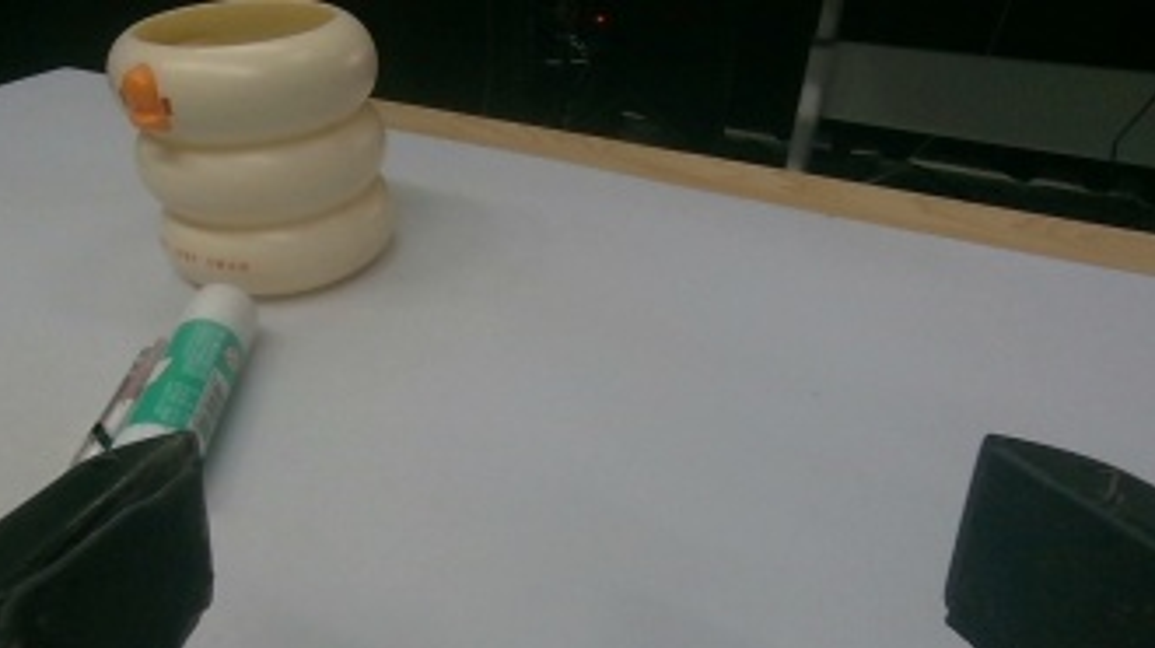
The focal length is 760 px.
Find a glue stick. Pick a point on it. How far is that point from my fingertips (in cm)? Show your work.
Where the fingertips would meet: at (560, 463), depth: about 11.2 cm
Glue stick: at (194, 376), depth: about 24.4 cm
Ahead = object depth - fingertip depth = 24.4 - 11.2 = 13.2 cm
Right of the fingertips: about -10.7 cm
Down from the fingertips: about -2.0 cm
Total distance = sqrt(ahead^2 + right^2 + down^2) = sqrt(13.2^2 + (-10.7)^2 + (-2.0)^2) = 17.1 cm
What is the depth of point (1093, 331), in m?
0.290
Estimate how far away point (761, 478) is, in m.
0.235
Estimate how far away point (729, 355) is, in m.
0.284
